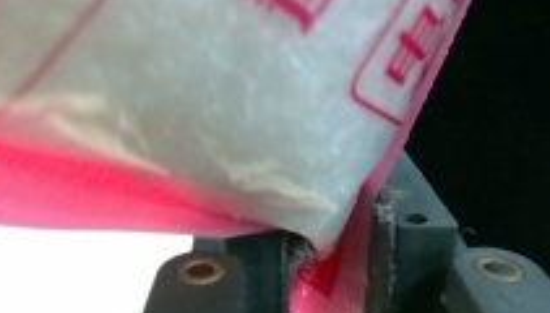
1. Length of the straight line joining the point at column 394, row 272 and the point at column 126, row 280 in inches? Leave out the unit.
8
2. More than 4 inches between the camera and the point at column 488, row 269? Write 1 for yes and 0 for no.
0
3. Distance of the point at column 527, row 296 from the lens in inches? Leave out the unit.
3
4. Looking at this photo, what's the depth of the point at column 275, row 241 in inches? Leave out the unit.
3
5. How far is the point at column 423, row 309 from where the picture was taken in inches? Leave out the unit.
3
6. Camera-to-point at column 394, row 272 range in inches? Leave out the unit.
3
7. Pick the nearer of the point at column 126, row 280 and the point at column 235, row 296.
point at column 235, row 296
